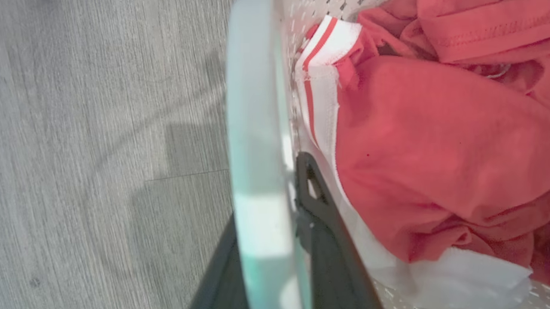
So how far away from us is the point at (146, 27) in this picture?
[A] 42.3 cm [B] 23.7 cm [C] 75.6 cm
[B] 23.7 cm
Please give distance of the point at (421, 112) from the point at (146, 27).
[A] 21.9 cm [B] 43.8 cm
[A] 21.9 cm
Need depth of the point at (521, 83) from the camera.
[A] 33.4 cm [B] 3.6 cm [C] 7.5 cm [D] 15.9 cm
[D] 15.9 cm
Who is nearer to the camera, the point at (92, 12) or the point at (424, 2)?
[A] the point at (92, 12) [B] the point at (424, 2)
[B] the point at (424, 2)
Tell me the distance between the camera and the point at (455, 215).
[A] 16.6 cm [B] 59.3 cm [C] 111.9 cm [D] 31.4 cm
[A] 16.6 cm
What is the true 3D distance from the point at (455, 215) to the point at (92, 12)?
[A] 30.5 cm [B] 18.0 cm
[A] 30.5 cm
What's the range from the camera to the point at (377, 176)?
[A] 25.0 cm [B] 16.1 cm [C] 39.0 cm [D] 10.3 cm
[B] 16.1 cm
